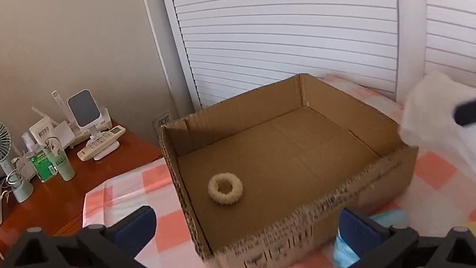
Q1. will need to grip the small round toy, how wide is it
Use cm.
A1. ~4.1 cm

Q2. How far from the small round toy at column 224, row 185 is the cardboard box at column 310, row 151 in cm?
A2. ~12.9 cm

